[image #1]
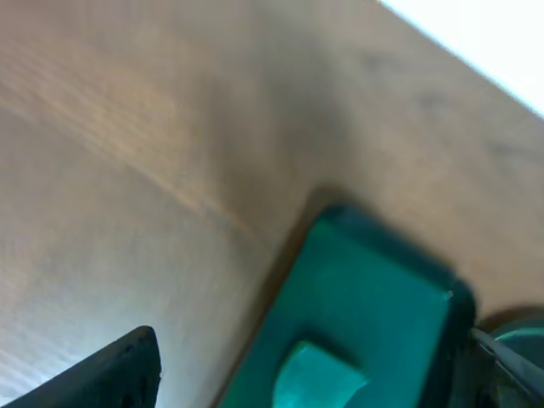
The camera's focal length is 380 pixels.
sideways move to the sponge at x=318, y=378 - 9 mm right
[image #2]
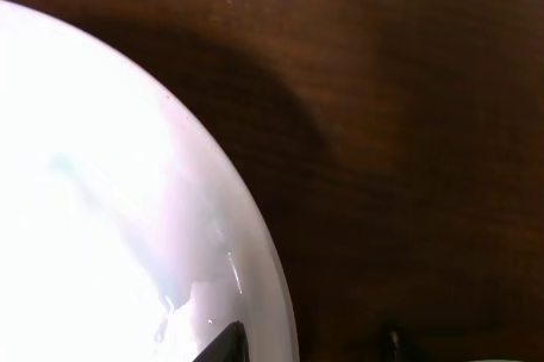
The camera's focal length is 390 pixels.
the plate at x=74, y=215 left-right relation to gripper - Left
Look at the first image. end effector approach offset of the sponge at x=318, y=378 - 155 mm
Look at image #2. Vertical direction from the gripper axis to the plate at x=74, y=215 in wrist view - Up
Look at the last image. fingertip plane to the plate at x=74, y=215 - 39 mm
